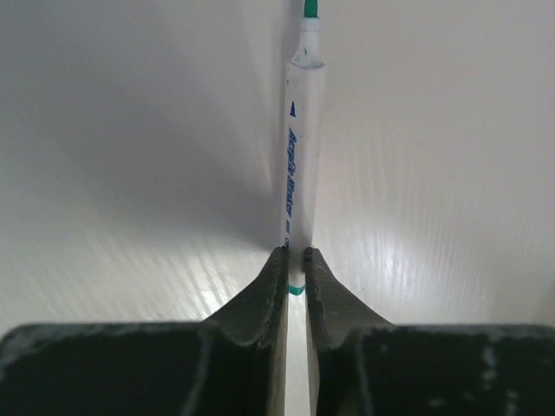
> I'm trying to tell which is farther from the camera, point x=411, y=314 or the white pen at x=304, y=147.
Point x=411, y=314
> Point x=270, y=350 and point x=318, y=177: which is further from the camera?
Point x=318, y=177
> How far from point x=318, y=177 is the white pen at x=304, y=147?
0.021 m
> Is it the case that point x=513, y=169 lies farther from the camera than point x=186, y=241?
Yes
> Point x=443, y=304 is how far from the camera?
0.240 m
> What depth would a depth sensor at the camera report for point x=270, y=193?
0.137 m
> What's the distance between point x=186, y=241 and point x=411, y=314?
0.160 m
